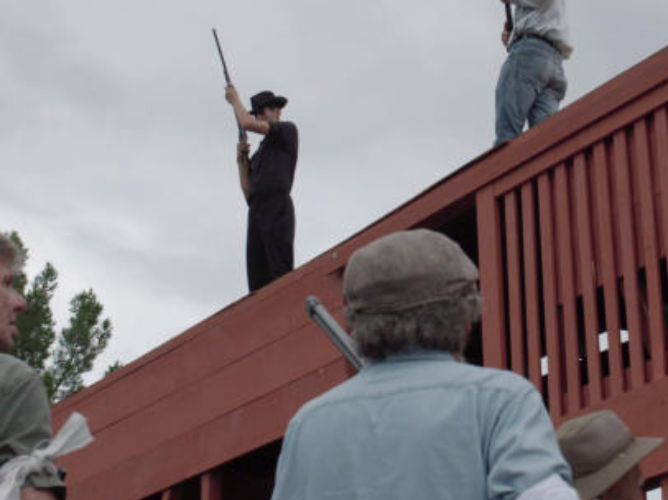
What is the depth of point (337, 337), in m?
3.420
